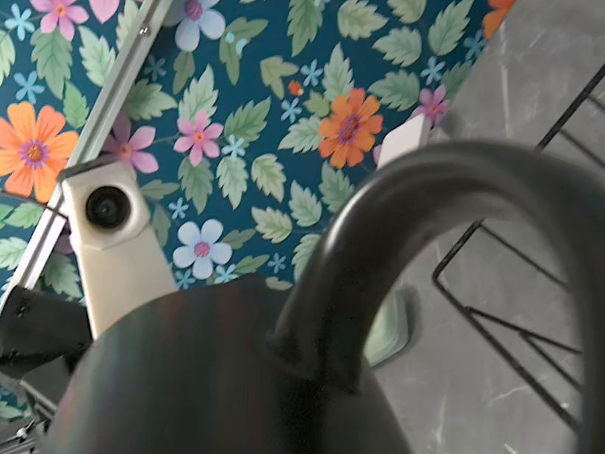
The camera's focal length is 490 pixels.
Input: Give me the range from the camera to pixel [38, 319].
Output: Roughly 288 mm from the viewpoint.
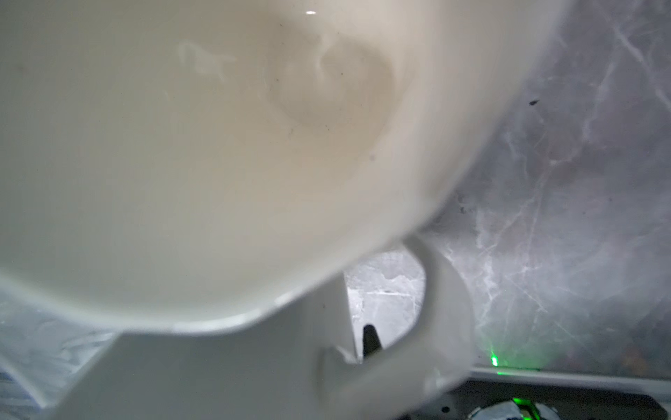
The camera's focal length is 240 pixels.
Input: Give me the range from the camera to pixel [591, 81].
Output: Roughly 115 mm from the viewpoint.
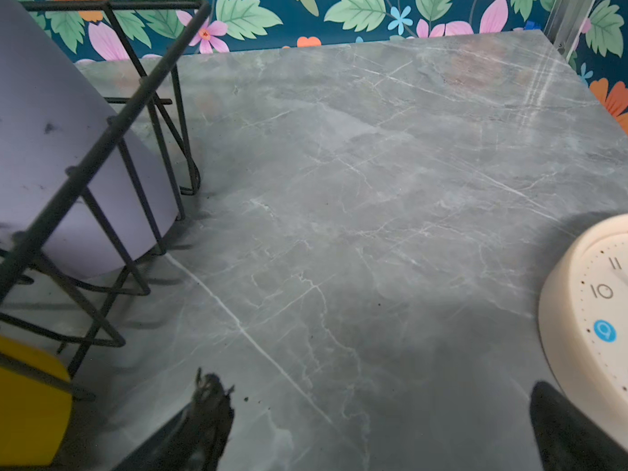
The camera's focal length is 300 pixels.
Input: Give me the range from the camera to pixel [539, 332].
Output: Roughly 155 mm from the viewpoint.
